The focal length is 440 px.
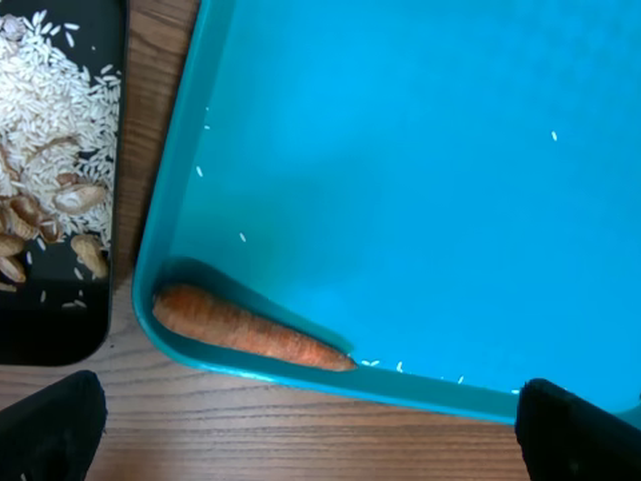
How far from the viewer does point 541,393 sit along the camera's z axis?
0.288 feet

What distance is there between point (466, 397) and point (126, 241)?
9.70 inches

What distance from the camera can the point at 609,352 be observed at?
0.329 m

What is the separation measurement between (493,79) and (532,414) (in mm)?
212

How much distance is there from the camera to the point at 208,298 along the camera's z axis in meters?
0.234

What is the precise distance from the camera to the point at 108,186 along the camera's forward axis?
222mm

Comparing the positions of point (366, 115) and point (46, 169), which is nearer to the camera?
point (46, 169)

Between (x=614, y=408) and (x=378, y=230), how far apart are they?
0.259 meters

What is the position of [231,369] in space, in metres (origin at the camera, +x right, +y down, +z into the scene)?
(-0.052, 0.075, 0.252)

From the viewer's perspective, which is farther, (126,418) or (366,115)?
(126,418)

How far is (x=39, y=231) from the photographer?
0.717 feet

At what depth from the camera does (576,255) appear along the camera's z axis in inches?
11.69

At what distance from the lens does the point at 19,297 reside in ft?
0.745

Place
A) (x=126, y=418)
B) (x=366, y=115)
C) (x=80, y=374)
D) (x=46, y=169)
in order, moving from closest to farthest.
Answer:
1. (x=80, y=374)
2. (x=46, y=169)
3. (x=366, y=115)
4. (x=126, y=418)

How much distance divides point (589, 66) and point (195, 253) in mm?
257

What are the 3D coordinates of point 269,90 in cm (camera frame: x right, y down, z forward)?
(-2.7, -7.9, 22.6)

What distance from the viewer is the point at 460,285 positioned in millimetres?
285

